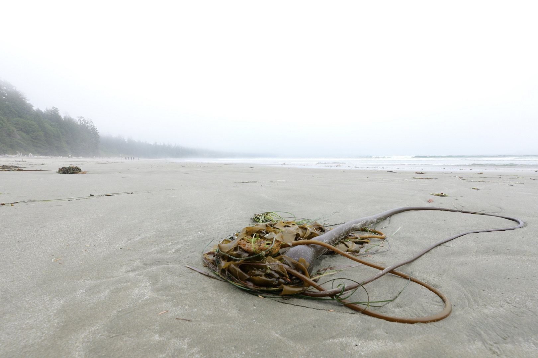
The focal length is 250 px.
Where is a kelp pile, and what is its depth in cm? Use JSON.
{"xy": [311, 241], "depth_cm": 109.1}
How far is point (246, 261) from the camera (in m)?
1.07
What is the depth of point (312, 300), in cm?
96.9
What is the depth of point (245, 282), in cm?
102.5
